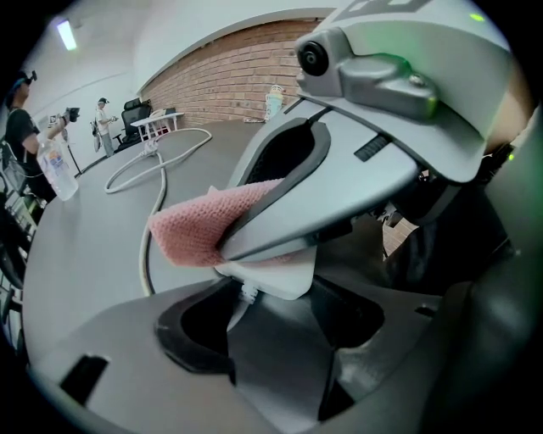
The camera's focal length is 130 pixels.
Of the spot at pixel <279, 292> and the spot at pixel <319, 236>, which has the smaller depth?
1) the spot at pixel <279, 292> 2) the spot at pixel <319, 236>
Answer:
2
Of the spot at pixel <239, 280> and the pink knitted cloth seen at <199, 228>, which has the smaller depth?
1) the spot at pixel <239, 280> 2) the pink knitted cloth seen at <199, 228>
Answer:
2
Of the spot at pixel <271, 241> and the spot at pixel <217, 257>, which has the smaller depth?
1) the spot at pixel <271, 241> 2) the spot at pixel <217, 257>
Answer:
1
